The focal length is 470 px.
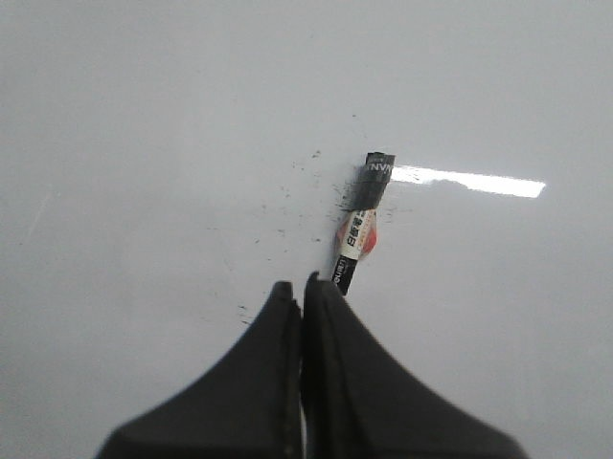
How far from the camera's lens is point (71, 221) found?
0.40 metres

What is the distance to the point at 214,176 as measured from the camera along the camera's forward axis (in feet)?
1.26

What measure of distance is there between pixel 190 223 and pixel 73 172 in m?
0.11

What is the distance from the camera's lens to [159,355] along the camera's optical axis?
0.40 m

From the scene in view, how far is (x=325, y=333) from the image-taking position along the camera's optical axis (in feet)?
0.32

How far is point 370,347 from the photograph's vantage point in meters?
0.09

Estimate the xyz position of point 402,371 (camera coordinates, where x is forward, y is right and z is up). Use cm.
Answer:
(8.0, 1.6, -2.8)

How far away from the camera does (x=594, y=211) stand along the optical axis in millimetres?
354

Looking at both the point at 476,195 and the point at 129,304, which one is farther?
the point at 129,304

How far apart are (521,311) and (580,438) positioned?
107 millimetres

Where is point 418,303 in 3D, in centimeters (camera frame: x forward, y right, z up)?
(37.0, 8.7, -7.5)

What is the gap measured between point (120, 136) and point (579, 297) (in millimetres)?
385

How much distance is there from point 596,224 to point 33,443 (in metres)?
0.50

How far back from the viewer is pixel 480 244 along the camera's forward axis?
36.3 centimetres

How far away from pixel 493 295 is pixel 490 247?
3.8cm

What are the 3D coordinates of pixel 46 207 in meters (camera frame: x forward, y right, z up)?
(0.405, -0.223, 0.000)

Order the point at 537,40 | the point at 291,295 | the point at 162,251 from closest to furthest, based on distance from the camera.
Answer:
the point at 291,295 → the point at 537,40 → the point at 162,251

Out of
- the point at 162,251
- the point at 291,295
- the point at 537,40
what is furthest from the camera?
the point at 162,251

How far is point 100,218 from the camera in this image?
1.309 ft

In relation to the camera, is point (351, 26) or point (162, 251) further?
point (162, 251)

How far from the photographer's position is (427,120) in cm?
36.4

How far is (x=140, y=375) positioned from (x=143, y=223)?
0.423ft
